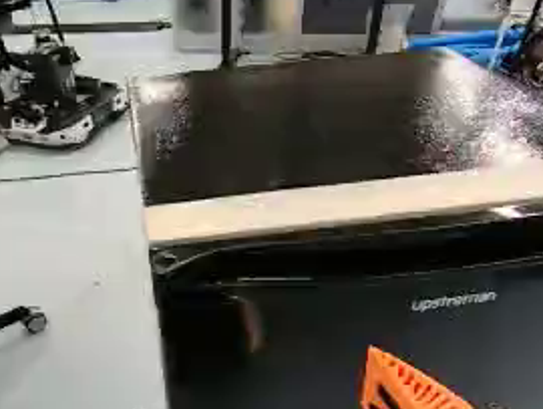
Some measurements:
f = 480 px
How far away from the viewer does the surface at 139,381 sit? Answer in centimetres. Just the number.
111.1
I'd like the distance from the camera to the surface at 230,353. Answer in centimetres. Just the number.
37.5
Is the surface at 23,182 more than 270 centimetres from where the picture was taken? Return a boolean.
false
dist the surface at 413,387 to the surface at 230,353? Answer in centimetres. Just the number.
24.1
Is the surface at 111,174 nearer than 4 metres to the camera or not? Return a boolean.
true
